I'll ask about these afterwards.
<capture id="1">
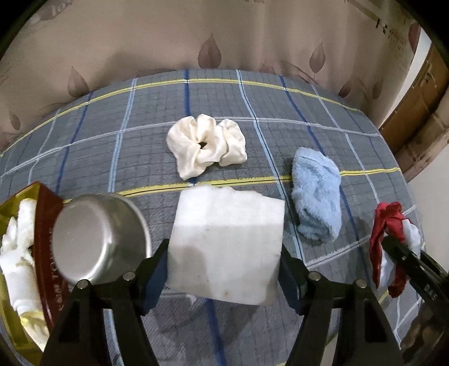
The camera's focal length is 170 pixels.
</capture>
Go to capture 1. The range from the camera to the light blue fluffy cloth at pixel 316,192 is 16.6 centimeters.
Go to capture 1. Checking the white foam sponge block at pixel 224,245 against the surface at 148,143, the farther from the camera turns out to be the surface at 148,143.
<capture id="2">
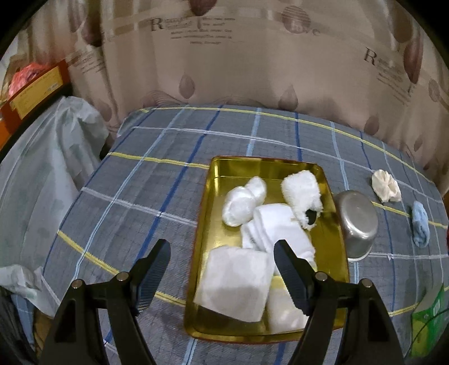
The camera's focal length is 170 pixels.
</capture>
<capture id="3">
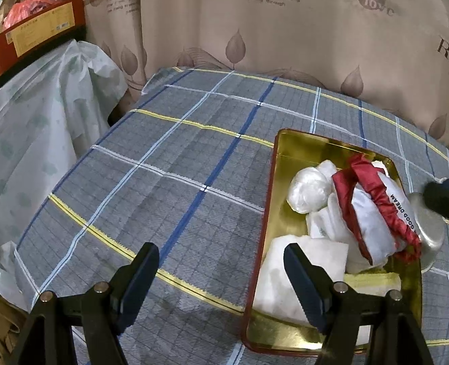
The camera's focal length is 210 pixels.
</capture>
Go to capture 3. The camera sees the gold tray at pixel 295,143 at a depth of 25.6 centimeters.
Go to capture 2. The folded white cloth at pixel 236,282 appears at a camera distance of 16.3 centimeters.
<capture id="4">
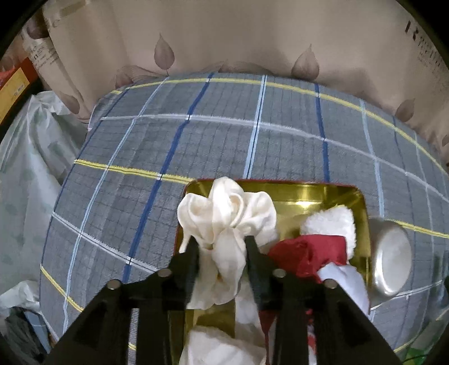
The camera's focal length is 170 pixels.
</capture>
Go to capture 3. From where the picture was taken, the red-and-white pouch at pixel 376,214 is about 13.4 centimeters away.
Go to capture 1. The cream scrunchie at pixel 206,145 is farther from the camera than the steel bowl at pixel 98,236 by 6.9 centimeters.
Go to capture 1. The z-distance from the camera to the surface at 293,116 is 27.3 centimeters.
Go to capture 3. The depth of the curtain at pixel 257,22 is 35.6 centimeters.
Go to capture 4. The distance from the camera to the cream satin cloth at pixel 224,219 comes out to 11.5 centimeters.
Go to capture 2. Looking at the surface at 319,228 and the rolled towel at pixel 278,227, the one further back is the surface at 319,228.
